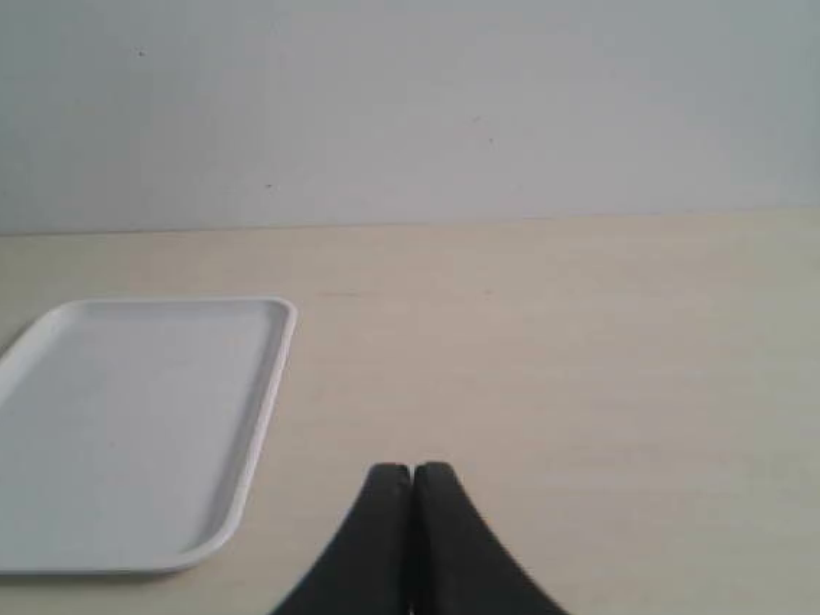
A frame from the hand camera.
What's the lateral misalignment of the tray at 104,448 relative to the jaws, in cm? 17.3 cm to the left
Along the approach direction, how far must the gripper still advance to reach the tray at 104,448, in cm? 26.6 cm
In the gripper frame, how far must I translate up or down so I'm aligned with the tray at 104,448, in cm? 14.3 cm down
